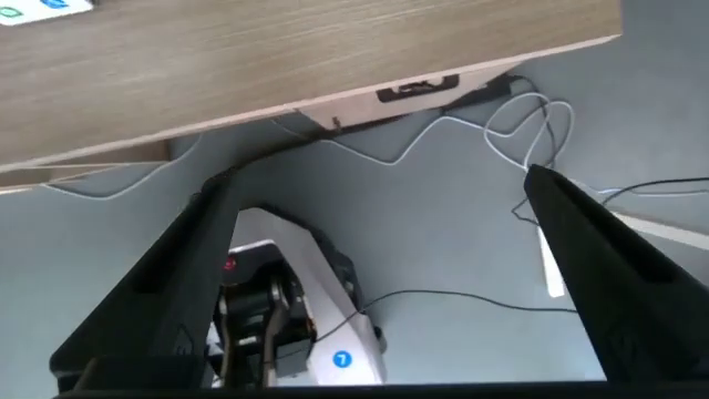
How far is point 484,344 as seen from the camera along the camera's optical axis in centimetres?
116.5

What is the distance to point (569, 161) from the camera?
1100 mm

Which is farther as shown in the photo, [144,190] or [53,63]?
[144,190]

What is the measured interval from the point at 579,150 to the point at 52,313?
170.2cm

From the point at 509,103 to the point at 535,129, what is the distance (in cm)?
11.3

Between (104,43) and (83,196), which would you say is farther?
(83,196)

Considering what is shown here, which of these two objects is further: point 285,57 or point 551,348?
point 551,348

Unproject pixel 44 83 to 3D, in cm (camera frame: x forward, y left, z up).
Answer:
(36.6, 31.6, 11.6)

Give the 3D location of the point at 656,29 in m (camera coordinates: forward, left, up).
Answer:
(1.072, -0.906, 0.502)

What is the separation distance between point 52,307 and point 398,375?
1108 mm

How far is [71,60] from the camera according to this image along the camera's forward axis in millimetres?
364

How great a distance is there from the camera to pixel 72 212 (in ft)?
3.561

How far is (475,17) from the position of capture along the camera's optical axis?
1.168ft

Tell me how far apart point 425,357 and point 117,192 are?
3.578 feet

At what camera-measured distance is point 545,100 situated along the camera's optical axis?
1.092 m

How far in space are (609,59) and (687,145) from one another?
35.7 cm

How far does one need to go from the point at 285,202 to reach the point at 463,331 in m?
0.707

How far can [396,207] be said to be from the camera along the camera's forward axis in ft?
3.703

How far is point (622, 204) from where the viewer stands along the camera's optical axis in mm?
1117

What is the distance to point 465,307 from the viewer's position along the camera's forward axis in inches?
45.64

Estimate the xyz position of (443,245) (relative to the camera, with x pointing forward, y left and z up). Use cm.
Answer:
(114.2, -28.5, -15.2)
